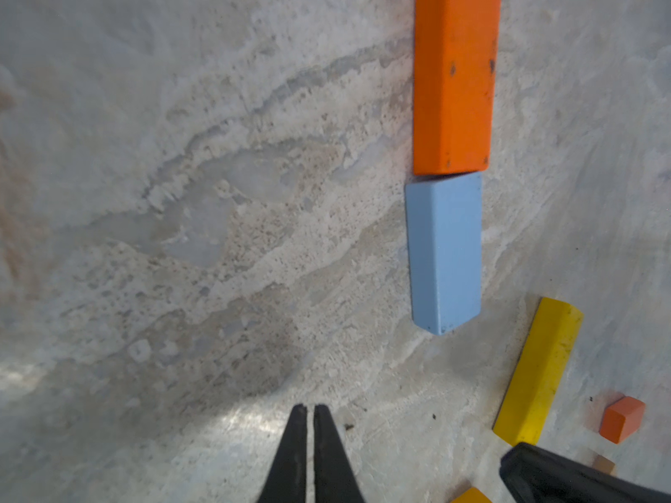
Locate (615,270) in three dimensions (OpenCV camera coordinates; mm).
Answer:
(236, 16, 260)

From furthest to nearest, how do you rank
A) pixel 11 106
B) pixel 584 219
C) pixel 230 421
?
pixel 584 219 → pixel 230 421 → pixel 11 106

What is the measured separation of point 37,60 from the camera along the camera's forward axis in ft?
0.186

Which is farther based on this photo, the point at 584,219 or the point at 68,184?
the point at 584,219

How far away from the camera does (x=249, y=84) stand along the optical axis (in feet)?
0.266

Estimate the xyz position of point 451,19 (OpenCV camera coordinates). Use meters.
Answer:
(0.038, -0.072, 0.099)

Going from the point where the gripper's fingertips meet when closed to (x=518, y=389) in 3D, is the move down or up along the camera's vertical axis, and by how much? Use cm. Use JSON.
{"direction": "down", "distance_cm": 3.1}

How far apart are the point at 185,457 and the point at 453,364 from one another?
0.436 ft

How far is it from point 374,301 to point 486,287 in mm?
78

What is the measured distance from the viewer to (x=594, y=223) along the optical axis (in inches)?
8.71

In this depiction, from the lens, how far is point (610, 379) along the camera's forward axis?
0.306 meters

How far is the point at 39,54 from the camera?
0.186 feet

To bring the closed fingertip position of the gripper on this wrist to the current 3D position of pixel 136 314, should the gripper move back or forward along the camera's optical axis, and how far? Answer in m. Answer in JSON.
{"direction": "back", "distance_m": 0.020}

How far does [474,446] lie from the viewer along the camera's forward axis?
7.30 inches

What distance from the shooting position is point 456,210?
0.379 feet

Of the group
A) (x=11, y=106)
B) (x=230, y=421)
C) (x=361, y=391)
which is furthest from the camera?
(x=361, y=391)

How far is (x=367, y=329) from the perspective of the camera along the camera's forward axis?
4.75 inches

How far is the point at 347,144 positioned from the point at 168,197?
0.061m

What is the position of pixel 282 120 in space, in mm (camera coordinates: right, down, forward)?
(-17, -38, 88)

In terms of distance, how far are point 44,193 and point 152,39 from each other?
44mm

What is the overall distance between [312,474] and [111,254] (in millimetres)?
111

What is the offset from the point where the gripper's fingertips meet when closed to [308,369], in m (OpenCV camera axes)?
(-0.002, -0.009, 0.014)

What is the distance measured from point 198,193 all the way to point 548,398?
23.5cm

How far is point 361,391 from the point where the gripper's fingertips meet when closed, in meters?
0.037

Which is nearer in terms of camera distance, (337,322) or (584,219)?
(337,322)

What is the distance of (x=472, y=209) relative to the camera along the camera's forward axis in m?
0.121

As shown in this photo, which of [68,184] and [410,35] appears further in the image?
[410,35]
